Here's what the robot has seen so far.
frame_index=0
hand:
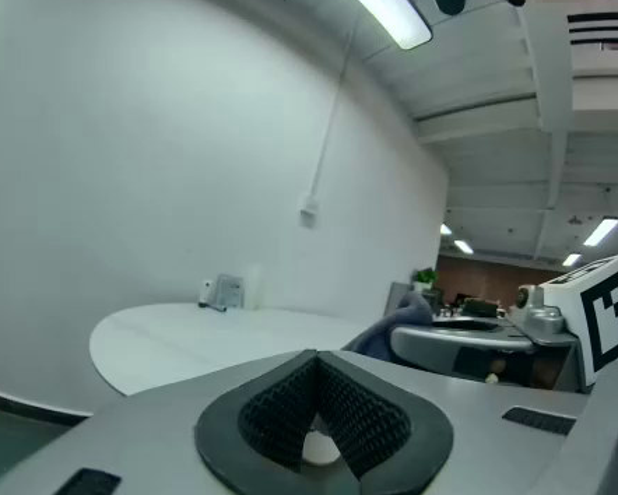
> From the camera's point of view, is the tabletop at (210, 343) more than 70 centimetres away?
Nope.
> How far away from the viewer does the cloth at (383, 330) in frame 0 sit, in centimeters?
Approx. 16.4 centimetres.
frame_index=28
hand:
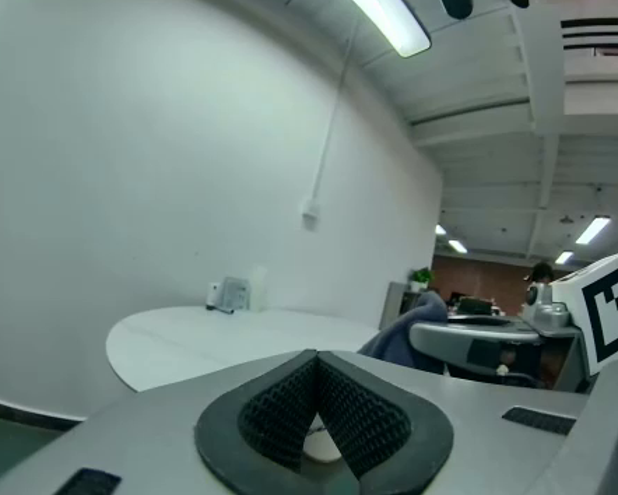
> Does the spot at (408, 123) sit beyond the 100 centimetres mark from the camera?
Yep.
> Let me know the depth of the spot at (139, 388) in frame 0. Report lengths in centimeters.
Approx. 28.4 centimetres.
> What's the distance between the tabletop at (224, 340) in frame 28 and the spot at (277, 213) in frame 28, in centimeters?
Approx. 64.4 centimetres.
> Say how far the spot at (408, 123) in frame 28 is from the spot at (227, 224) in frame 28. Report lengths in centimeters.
Approx. 187.1 centimetres.
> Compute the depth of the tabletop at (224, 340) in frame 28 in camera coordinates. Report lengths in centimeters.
Approx. 59.7 centimetres.
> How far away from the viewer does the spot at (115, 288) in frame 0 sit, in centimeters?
Approx. 64.6 centimetres.
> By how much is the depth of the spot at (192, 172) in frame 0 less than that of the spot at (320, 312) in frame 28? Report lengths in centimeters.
50.6 centimetres.
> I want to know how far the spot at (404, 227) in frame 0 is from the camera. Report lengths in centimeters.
Approx. 170.2 centimetres.
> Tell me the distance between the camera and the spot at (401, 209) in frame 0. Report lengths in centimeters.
Approx. 164.5 centimetres.
